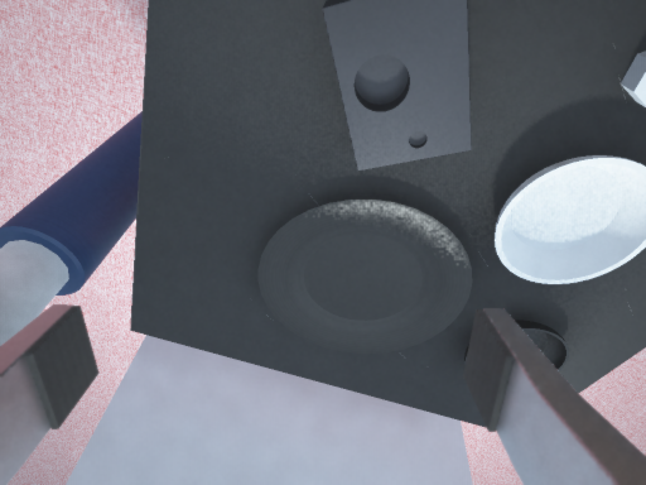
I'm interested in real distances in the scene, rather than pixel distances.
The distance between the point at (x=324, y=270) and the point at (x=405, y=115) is 0.17 m.
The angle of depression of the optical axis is 51 degrees.
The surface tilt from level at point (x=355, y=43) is 0 degrees.
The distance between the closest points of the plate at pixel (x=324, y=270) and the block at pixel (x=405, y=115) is 0.03 m.
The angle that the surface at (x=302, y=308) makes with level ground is 17 degrees.
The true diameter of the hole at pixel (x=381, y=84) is 0.03 m.
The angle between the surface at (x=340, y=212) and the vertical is 80 degrees.
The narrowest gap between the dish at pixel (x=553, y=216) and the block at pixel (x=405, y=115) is 0.05 m.
